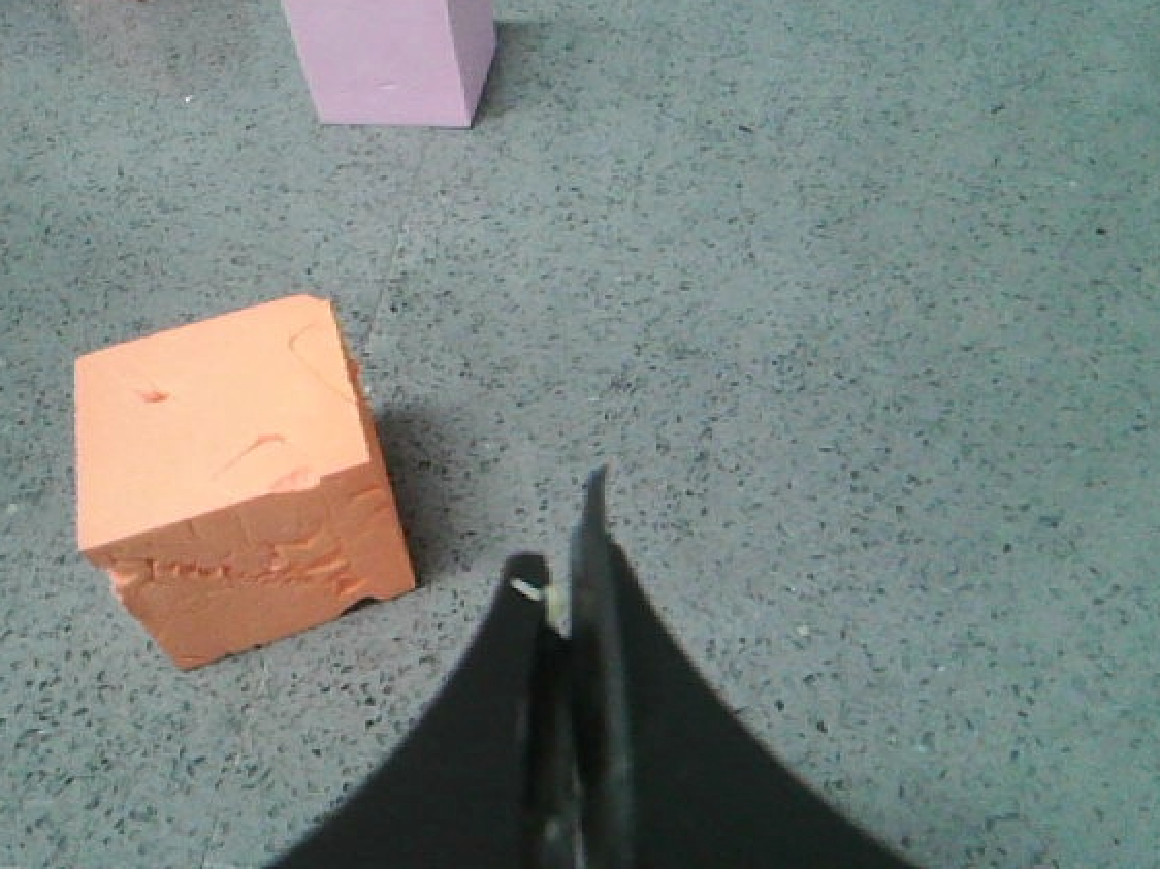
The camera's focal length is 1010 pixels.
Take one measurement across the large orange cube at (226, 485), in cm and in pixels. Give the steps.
Physical size ≈ 8.2 cm
Edges: (181, 327), (271, 641)
Apparent size = √((271 − 181)² + (641 − 327)²) = 327 px
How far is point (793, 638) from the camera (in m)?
0.252
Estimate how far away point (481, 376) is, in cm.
31.7
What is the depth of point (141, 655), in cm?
26.4
